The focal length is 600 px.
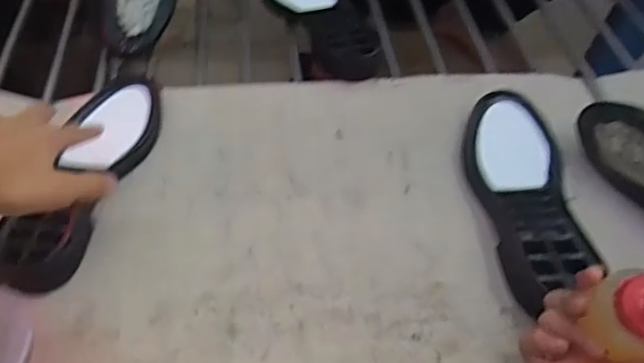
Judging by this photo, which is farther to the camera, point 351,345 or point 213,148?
point 213,148

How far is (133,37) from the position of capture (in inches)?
26.60

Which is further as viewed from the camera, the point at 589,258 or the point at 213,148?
the point at 213,148

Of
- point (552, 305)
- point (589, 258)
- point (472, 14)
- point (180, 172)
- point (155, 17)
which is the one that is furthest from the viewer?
point (472, 14)

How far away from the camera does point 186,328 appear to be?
0.48 meters

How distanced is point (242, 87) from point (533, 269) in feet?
1.13

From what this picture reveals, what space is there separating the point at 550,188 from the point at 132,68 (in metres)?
0.47

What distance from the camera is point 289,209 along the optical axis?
561 mm

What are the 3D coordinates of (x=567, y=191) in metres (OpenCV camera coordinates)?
(0.222, 0.008, 0.574)

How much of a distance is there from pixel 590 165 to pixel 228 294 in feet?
1.20

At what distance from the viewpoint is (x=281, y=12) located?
2.486 feet

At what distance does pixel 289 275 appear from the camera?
519 millimetres

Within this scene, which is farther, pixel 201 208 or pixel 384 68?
pixel 384 68

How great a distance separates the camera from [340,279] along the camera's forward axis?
1.715 ft

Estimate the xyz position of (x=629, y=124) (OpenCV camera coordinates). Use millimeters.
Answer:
(279, -54, 577)

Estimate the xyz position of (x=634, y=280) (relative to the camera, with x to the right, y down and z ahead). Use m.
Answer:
(0.177, 0.056, 0.369)

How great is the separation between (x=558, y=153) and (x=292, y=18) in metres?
0.35

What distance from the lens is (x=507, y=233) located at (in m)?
0.55

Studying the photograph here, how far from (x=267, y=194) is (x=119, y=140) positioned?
159 mm

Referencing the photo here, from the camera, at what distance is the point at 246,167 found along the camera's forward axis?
58.7 centimetres

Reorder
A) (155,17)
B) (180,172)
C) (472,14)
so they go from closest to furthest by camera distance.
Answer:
(180,172)
(155,17)
(472,14)

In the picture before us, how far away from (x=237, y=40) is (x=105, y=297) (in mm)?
372

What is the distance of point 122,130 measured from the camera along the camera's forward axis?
58.7cm
